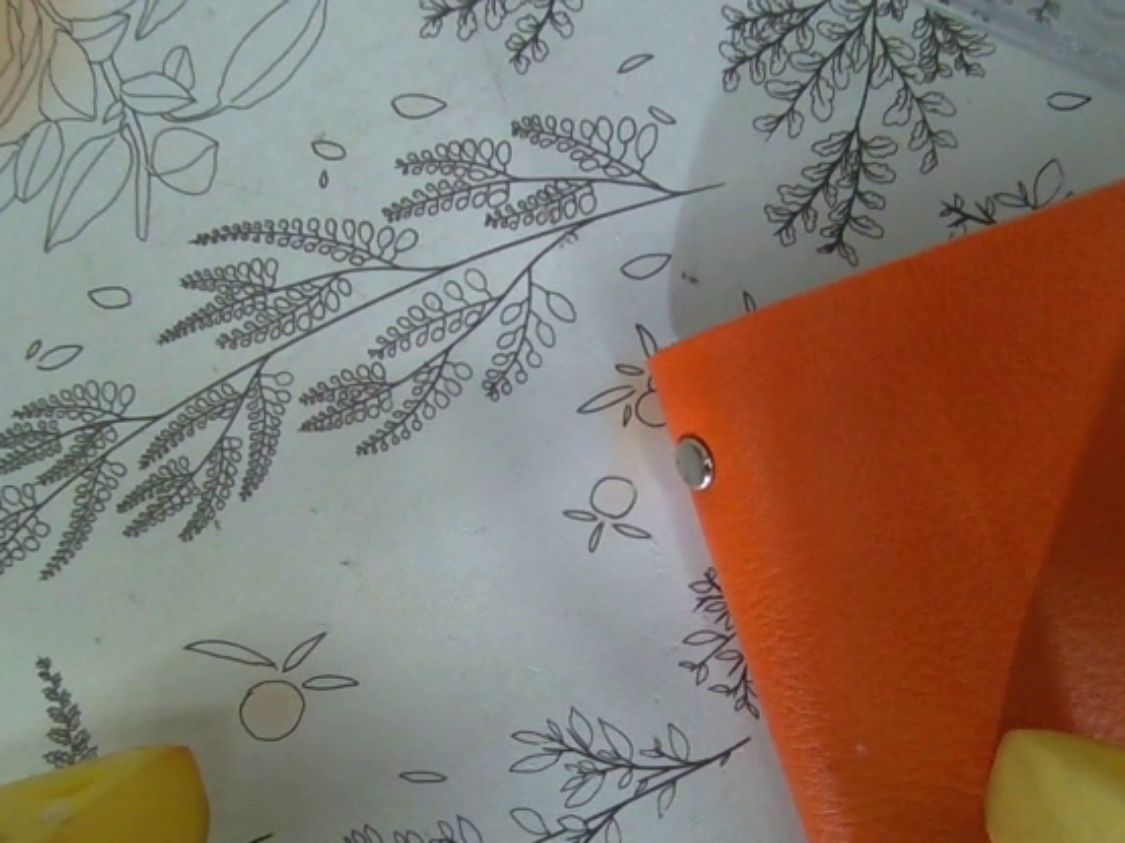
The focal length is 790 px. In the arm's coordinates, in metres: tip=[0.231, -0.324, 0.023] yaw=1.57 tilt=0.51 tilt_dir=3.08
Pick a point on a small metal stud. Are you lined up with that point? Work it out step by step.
Small metal stud: at (693, 458)
Where the gripper would land: (594, 757)
Error right in the picture: about 0.012 m
Error up in the picture: about 0.037 m
Picture right, in the arm's axes = (cos(yaw), sin(yaw)) = (cos(1.57), sin(1.57)) = (0.001, 1.000)
Picture up, in the arm's axes = (-sin(yaw), cos(yaw)) = (-1.000, 0.001)
Move = error right * picture right + error up * picture up = 0.012 * (0.001, 1.000) + 0.037 * (-1.000, 0.001) = (-0.037, 0.012) m
New position = tip + move = (0.231, -0.324) + (-0.037, 0.012) = (0.194, -0.312) m
Distance to move = sqrt((-0.037)^2 + 0.012^2) = 0.039 m
Lined up (within 0.02 m)? 0.039 >= 0.02, so no
